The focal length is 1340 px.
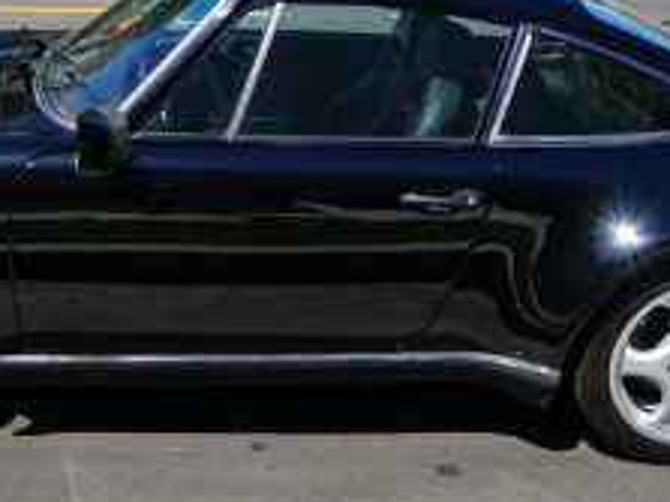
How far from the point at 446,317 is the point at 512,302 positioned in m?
0.20

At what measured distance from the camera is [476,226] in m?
3.88

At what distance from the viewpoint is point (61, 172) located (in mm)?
3752

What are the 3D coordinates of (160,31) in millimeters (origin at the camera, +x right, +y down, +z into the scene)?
(-546, -687, 4141)

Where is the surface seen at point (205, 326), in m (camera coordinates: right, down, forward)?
(-0.38, 0.22, 3.91)

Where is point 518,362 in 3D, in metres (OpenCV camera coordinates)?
(0.54, 0.33, 4.02)

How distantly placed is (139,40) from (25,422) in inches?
50.5

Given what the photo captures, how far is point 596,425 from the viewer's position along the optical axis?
4.16 metres

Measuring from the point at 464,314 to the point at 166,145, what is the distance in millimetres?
1001

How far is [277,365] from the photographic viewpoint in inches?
157

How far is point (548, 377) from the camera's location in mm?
4019

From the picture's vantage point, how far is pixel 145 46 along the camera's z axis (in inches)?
162

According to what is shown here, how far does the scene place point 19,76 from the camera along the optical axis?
445 cm

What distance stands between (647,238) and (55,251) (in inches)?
66.9

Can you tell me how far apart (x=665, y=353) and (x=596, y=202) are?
53cm

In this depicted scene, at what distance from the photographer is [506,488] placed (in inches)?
160

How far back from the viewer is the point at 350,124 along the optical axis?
3.95m

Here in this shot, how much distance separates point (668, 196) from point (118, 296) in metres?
1.62
